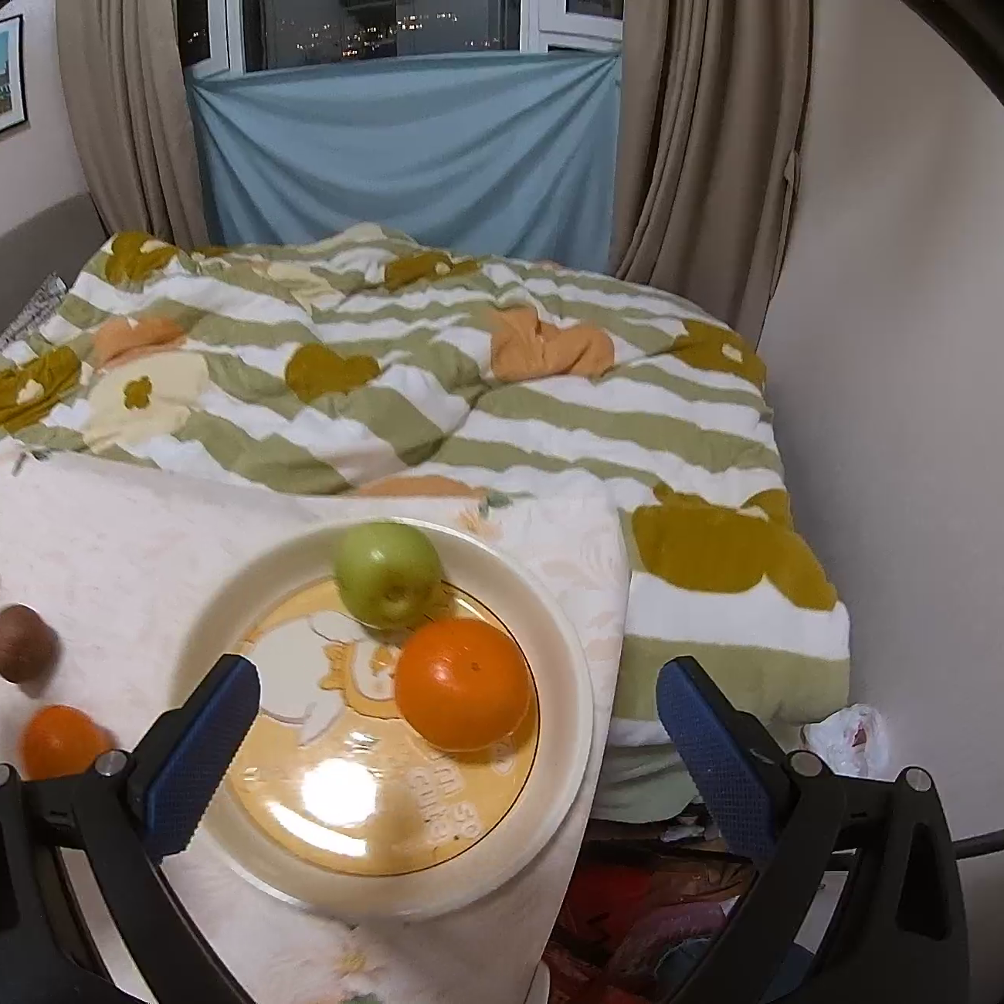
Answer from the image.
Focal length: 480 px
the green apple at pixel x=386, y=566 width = 0.051 meters
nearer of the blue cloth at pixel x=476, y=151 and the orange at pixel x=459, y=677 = the orange
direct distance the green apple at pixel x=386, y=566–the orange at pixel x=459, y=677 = 0.063 meters
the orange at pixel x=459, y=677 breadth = 0.057 meters
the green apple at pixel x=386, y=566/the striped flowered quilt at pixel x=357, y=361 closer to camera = the green apple
